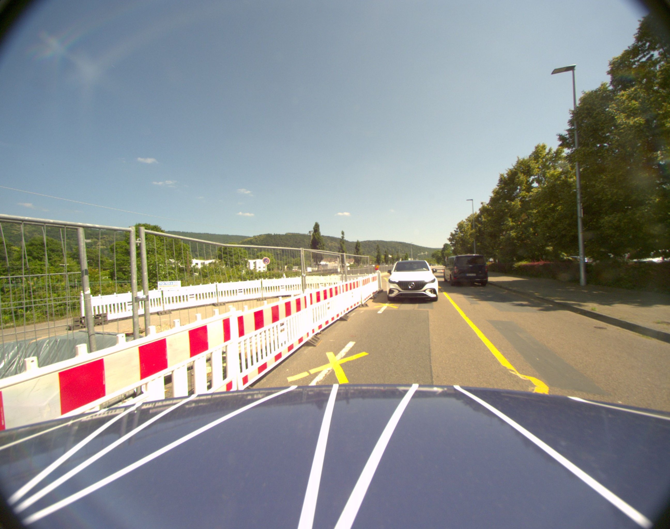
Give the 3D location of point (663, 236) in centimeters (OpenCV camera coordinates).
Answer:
(1041, -97, 749)

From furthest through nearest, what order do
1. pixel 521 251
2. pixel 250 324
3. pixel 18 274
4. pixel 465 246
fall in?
pixel 18 274
pixel 465 246
pixel 521 251
pixel 250 324

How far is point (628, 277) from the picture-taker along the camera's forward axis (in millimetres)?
8737

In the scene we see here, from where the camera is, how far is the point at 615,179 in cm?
834

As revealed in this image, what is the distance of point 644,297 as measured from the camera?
26.3ft

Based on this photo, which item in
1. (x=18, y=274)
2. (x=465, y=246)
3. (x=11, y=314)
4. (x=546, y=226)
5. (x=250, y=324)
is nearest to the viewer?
(x=250, y=324)

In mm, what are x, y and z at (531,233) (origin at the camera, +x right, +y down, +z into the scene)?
(15799, -2689, 19029)

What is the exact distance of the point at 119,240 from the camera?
75.1 metres

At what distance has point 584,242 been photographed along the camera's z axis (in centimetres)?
1226

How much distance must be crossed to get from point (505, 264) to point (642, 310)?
1649 centimetres

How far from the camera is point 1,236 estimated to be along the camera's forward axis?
68494mm

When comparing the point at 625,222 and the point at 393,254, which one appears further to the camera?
the point at 393,254

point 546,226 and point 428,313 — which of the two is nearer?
point 428,313

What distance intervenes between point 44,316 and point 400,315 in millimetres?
15159

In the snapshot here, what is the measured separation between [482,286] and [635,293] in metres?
6.46

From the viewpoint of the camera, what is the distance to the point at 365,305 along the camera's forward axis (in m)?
9.66

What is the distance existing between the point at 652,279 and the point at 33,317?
78.9 feet

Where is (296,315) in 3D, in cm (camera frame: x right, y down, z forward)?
(-75, 93, 449)

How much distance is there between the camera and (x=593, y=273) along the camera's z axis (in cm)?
1042

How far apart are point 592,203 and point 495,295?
5818 mm

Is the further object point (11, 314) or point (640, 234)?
point (11, 314)

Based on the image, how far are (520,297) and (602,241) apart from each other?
5.03 meters

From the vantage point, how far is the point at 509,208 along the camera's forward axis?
69.2 feet
